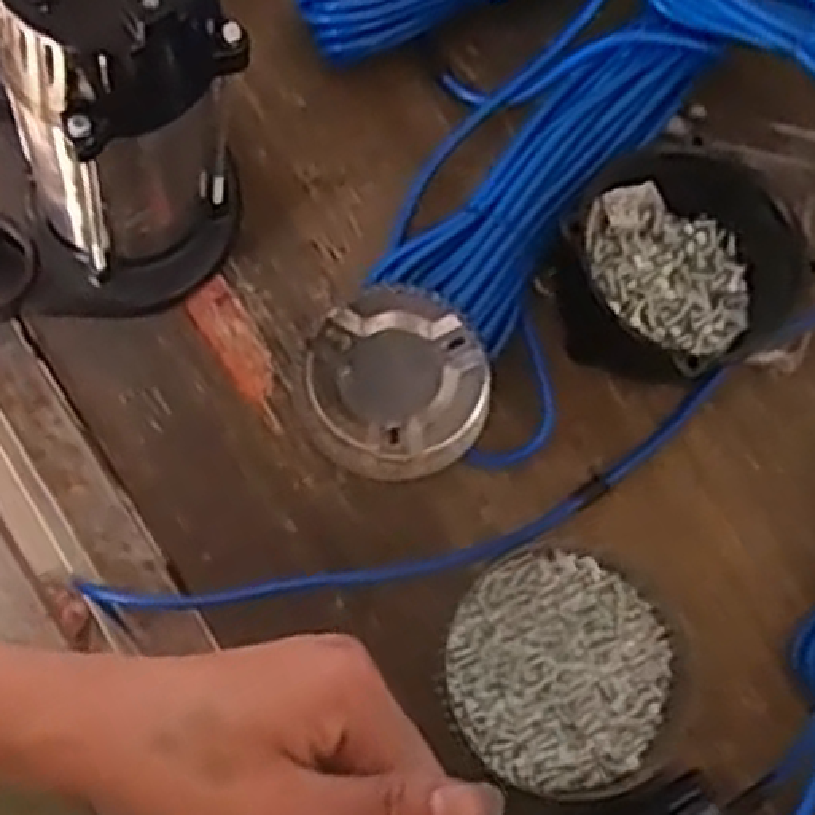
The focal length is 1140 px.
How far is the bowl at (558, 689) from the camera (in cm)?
62.6
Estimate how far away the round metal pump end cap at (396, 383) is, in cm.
63.6
